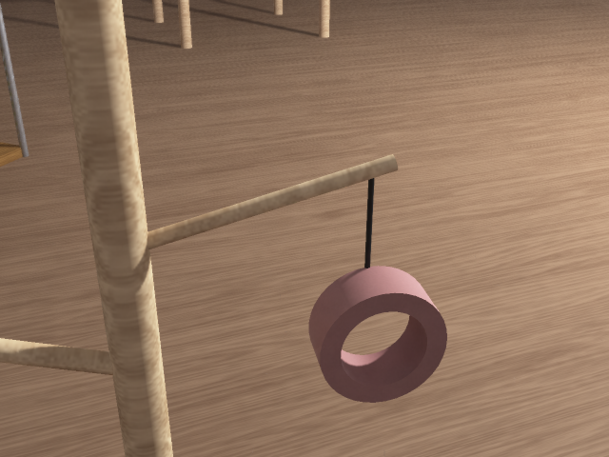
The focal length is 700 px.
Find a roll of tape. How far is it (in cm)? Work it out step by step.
Location: (386, 365)
Edges: (351, 271), (403, 394)
Span in pixels = sqrt((403 - 351)^2 + (394 - 271)^2) = 134 px
Real span ≈ 5.0 cm
Distance from the camera = focal length * real span / span in pixels = 700 * 5.0 / 134 = 26.1 cm
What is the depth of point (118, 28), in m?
0.20
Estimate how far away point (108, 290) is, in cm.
23.0
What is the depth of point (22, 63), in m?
1.62
